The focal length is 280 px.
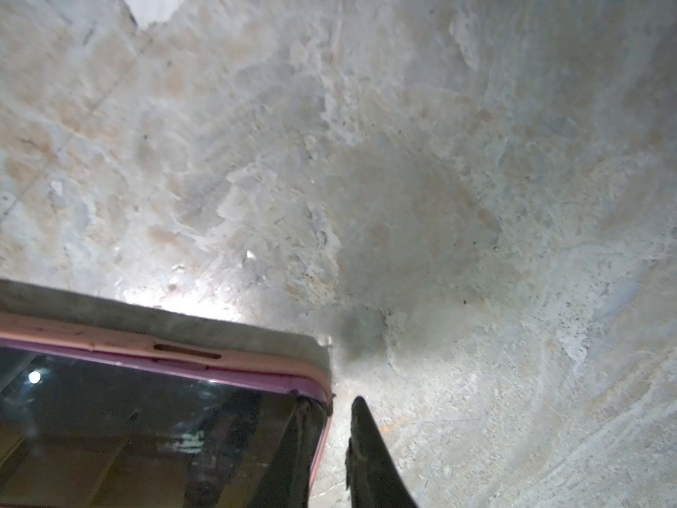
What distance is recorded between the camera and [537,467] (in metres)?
0.139

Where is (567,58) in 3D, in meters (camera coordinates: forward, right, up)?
(0.088, 0.069, 0.056)

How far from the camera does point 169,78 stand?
0.077 m

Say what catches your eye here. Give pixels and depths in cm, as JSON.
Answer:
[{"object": "pink phone case", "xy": [86, 331], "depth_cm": 8.8}]

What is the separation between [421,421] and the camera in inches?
4.85

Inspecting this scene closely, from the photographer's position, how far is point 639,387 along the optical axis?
0.428 ft

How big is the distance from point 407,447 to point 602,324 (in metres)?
0.093

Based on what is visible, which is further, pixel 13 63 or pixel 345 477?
pixel 345 477

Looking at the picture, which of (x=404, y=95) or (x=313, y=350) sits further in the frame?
(x=313, y=350)

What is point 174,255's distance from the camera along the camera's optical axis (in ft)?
0.299

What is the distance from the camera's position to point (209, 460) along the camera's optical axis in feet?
0.349

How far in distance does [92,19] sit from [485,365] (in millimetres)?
165

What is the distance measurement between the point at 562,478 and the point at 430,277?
126 millimetres

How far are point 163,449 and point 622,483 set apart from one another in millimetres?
215

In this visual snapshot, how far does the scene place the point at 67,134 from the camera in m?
0.078

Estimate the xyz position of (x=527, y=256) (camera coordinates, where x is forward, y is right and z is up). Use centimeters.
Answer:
(10.6, 6.8, -0.1)

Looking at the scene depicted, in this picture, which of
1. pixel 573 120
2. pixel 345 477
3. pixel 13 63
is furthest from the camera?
pixel 345 477

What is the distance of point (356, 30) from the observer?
0.260ft
